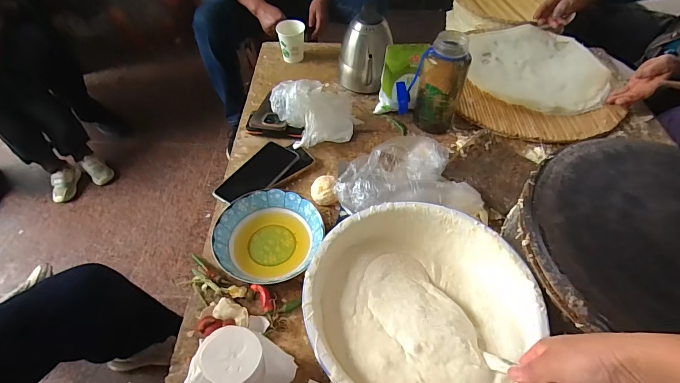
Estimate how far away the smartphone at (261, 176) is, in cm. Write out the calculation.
Edge pixels: (224, 203), (287, 148)
True span across the line of sight ≈ 15.8 cm
Span in the image = √((287 - 224)² + (203 - 148)²) = 84 px
Focal length ≈ 370 px
Distance from the camera = focal length · true span / span in the image = 370 · 15.8 / 84 = 69.6 cm
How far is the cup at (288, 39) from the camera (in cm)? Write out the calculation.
Edge pixels: (290, 19), (290, 63)
True span across the line of sight ≈ 11.4 cm
Span in the image = 63 - 19 = 44 px
Distance from the camera = focal length · true span / span in the image = 370 · 11.4 / 44 = 95.9 cm
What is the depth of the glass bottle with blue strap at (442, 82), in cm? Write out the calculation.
Edge pixels: (456, 30), (423, 131)
True span across the line of sight ≈ 20.9 cm
Span in the image = √((456 - 423)² + (131 - 30)²) = 106 px
Distance from the camera = focal length · true span / span in the image = 370 · 20.9 / 106 = 73.0 cm
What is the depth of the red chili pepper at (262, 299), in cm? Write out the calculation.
Edge pixels: (254, 284), (269, 311)
True span across the line of sight ≈ 4.7 cm
Span in the image = √((269 - 254)² + (311 - 284)²) = 31 px
Distance from the camera = focal length · true span / span in the image = 370 · 4.7 / 31 = 56.1 cm
